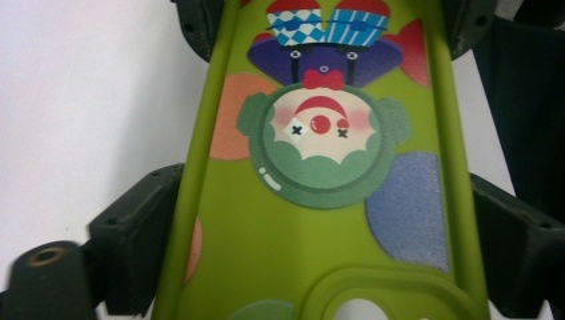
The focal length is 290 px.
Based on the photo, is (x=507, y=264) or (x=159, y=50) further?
(x=159, y=50)

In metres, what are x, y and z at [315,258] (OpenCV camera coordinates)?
(0.007, 0.022, 0.065)

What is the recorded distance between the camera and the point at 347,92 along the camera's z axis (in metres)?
0.080

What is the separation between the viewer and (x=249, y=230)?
0.069 m

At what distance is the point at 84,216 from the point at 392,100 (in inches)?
7.14

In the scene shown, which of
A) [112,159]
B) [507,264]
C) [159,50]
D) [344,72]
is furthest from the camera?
[159,50]

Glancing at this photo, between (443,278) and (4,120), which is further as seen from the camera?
(4,120)

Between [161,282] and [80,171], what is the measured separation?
0.154m

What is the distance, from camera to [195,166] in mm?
75

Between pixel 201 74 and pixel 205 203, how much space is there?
0.154m

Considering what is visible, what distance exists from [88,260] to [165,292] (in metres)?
0.018

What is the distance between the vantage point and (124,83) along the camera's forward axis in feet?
0.667

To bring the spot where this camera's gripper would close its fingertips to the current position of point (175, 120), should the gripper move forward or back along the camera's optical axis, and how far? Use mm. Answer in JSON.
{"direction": "forward", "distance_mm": 78}

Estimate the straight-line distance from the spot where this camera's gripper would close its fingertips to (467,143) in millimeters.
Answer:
124

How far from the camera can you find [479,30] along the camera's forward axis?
74mm

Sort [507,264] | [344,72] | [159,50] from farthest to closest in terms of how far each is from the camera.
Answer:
[159,50]
[344,72]
[507,264]

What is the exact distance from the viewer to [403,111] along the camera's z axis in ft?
0.253

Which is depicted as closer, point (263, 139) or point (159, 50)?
point (263, 139)

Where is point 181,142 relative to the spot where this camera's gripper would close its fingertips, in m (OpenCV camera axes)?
(-0.074, -0.019, 0.072)

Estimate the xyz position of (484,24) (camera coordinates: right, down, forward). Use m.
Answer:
(0.052, -0.035, 0.073)

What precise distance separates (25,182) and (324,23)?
20.5cm

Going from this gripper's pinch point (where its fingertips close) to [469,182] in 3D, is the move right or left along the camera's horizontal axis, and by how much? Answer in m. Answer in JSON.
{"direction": "right", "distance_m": 0.035}

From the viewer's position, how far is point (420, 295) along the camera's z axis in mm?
60

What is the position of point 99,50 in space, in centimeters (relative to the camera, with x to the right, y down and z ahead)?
(-13.7, -8.2, 21.4)

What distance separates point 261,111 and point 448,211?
0.053 meters

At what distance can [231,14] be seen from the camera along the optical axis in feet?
0.313

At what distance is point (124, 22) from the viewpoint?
223mm
